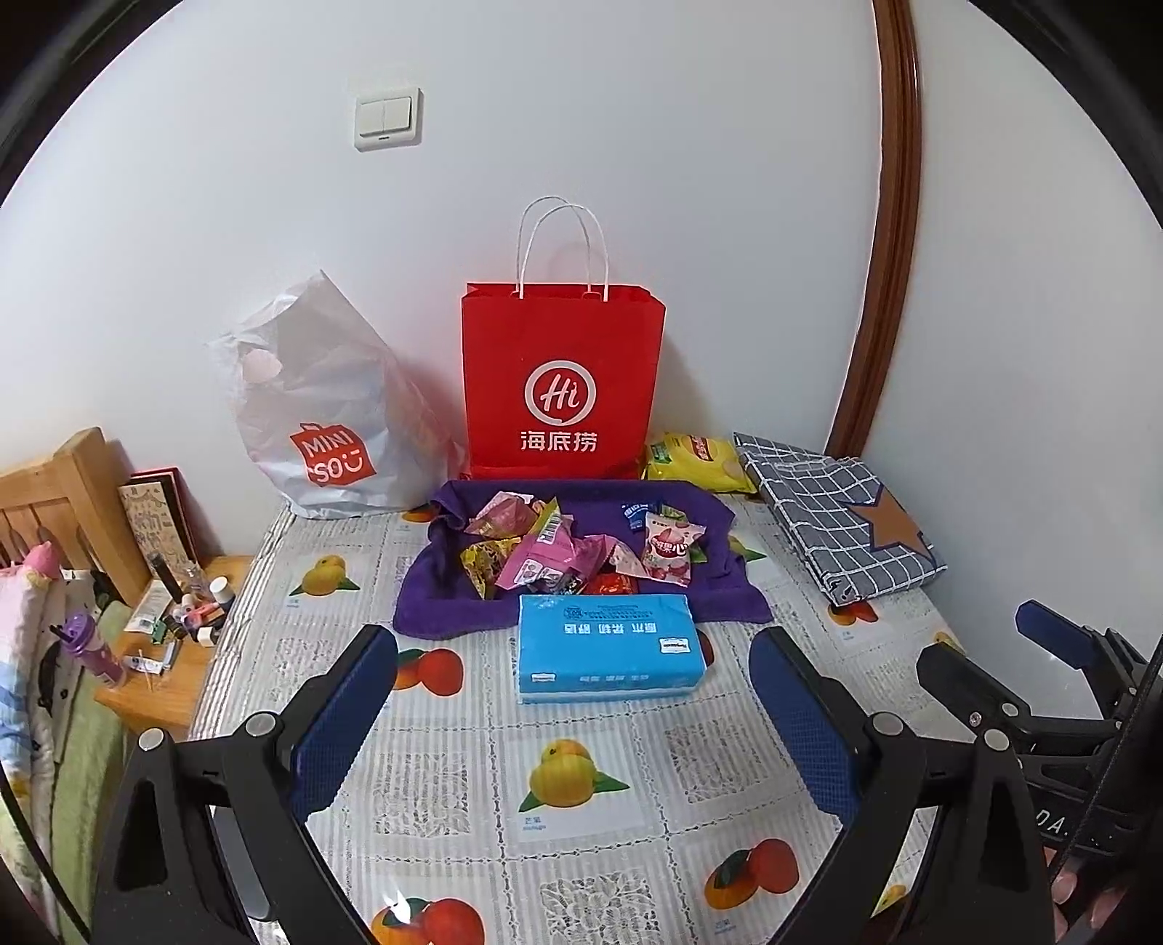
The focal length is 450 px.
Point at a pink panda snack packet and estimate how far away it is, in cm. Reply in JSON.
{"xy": [668, 539], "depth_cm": 47.8}
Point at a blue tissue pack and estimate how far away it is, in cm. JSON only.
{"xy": [583, 648], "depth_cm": 34.5}
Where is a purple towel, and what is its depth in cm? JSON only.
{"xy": [437, 605], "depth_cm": 39.7}
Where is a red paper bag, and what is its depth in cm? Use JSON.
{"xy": [559, 362], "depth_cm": 48.9}
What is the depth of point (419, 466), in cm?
52.6
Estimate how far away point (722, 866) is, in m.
0.240
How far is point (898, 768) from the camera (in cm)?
5.1
